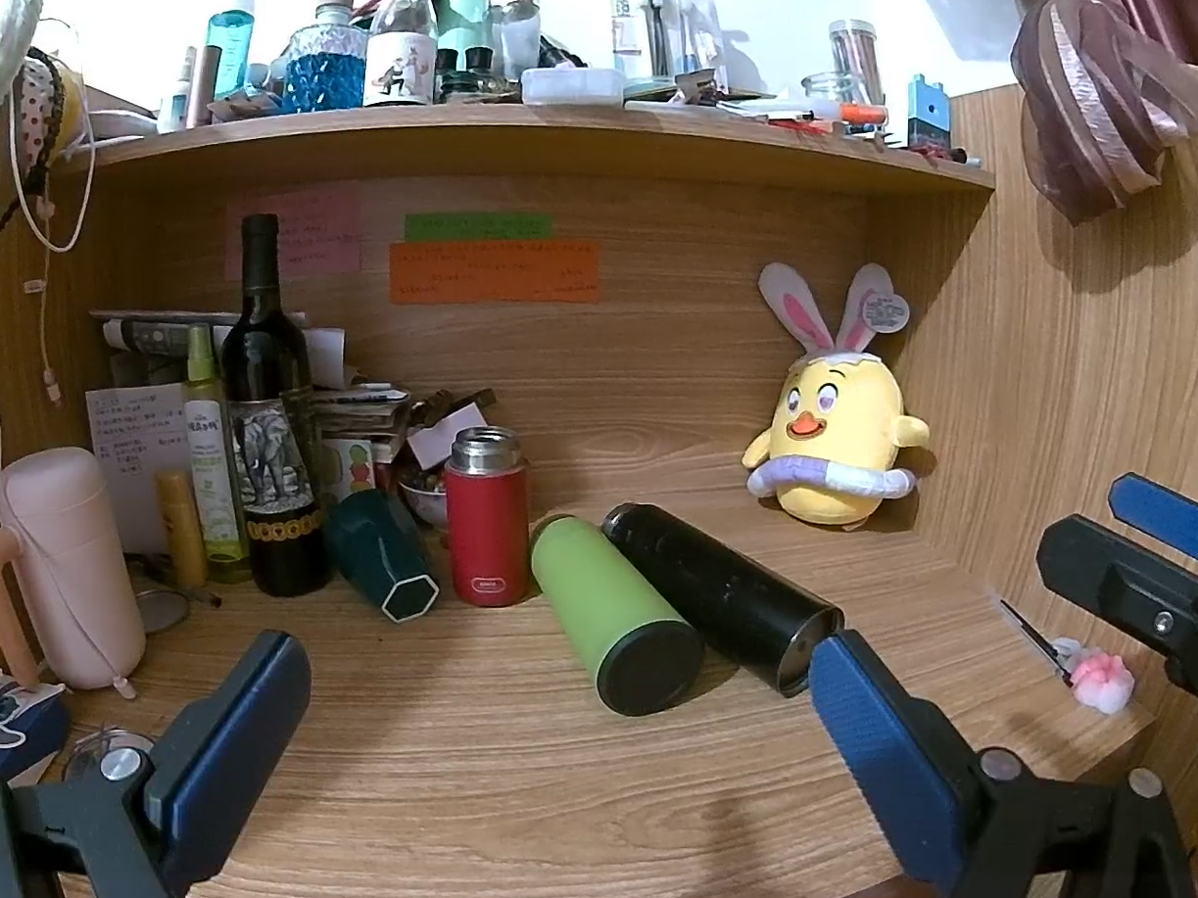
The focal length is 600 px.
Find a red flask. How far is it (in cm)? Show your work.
Position in the image: (484, 517)
Edge pixels: (481, 427), (495, 607)
Size in the image = √((495 - 481)² + (607 - 427)²) = 181 px
Actual size ≈ 13.6 cm
Depth = focal length · actual size / size in the image = 600 · 13.6 / 181 = 45.1 cm
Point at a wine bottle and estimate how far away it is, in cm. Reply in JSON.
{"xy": [271, 418], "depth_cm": 40.0}
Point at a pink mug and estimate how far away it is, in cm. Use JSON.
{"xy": [68, 567], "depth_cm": 27.0}
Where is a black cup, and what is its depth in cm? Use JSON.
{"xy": [723, 596], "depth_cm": 37.1}
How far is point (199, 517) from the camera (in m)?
0.444
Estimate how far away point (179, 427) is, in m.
0.425
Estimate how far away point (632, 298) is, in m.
0.610
